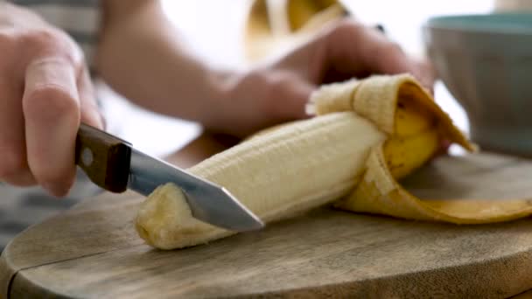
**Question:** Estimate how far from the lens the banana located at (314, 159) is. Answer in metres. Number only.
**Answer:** 0.573

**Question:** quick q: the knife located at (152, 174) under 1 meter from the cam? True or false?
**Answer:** True.

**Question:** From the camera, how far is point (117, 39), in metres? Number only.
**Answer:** 0.848

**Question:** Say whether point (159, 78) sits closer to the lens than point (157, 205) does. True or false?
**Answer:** False.

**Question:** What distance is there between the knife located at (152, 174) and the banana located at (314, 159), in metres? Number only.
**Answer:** 0.097

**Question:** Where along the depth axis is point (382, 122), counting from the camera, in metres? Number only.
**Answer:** 0.606

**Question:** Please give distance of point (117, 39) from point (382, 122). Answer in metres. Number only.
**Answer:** 0.306

